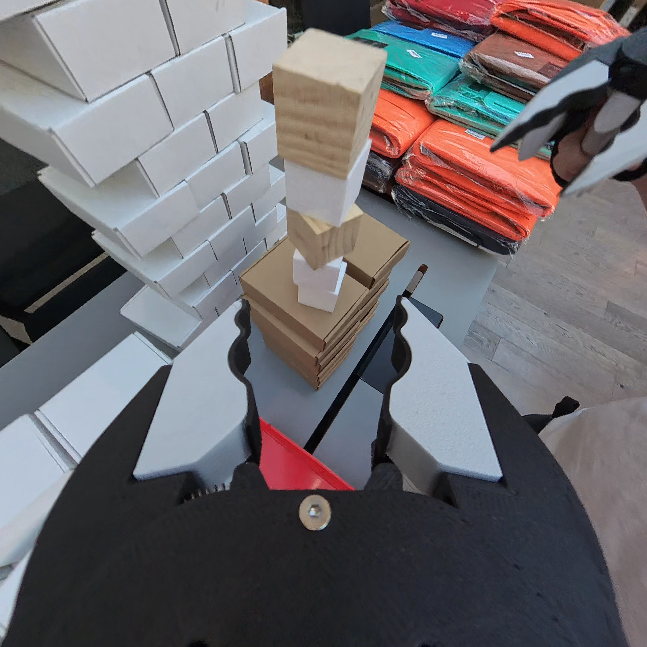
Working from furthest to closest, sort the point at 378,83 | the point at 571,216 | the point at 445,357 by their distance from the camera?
the point at 571,216
the point at 378,83
the point at 445,357

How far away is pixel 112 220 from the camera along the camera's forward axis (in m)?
0.31

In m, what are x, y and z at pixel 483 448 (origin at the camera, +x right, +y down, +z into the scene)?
(0.038, 0.030, 0.065)

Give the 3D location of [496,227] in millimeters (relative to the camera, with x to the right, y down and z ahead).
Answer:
(434, -239, 680)

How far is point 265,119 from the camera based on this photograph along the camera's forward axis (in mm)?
419

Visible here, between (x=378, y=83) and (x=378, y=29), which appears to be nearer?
(x=378, y=83)

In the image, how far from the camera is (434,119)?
0.75 meters

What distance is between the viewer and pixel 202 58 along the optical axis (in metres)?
0.29

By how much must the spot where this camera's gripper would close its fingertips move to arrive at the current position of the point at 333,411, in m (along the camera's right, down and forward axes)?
(0.021, 0.199, 0.417)

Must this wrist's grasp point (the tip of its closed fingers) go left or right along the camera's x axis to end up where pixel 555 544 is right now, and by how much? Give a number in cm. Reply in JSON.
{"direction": "right", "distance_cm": 4.3}

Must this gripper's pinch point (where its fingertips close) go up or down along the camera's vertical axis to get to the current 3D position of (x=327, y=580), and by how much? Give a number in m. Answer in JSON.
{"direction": "down", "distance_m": 0.054}

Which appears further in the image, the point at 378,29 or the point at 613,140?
the point at 378,29

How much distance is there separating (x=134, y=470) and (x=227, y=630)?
3.8 cm

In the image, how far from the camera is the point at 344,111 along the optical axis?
152mm

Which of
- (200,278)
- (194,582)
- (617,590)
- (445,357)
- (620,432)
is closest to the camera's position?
(194,582)

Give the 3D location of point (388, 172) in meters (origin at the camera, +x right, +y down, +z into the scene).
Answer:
(0.173, -0.402, 0.723)

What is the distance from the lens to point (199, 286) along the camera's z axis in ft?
1.72

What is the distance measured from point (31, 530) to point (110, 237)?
396 mm

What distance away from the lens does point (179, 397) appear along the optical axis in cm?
7.8

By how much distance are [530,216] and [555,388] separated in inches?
45.16

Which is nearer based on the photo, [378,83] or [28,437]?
[378,83]

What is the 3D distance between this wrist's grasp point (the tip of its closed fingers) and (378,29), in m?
1.21

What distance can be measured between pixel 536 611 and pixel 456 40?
4.305 ft

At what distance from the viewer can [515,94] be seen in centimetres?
69.4

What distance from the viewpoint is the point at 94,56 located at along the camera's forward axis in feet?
0.73

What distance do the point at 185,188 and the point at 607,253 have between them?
257.2 cm

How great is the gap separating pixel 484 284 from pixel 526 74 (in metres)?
0.51
